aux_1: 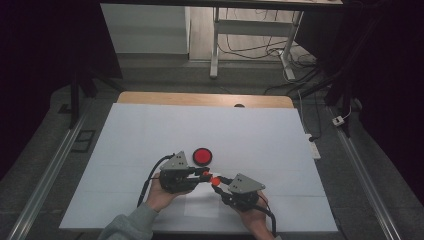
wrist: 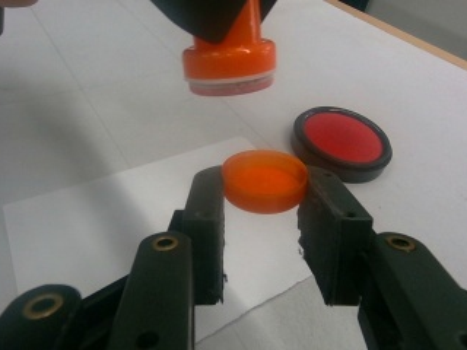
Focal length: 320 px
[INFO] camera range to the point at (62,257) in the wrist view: 6 inches
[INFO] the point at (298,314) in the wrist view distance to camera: 6 inches
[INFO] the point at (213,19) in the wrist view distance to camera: 3 inches
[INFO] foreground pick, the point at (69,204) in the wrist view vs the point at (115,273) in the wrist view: The point at (115,273) in the wrist view
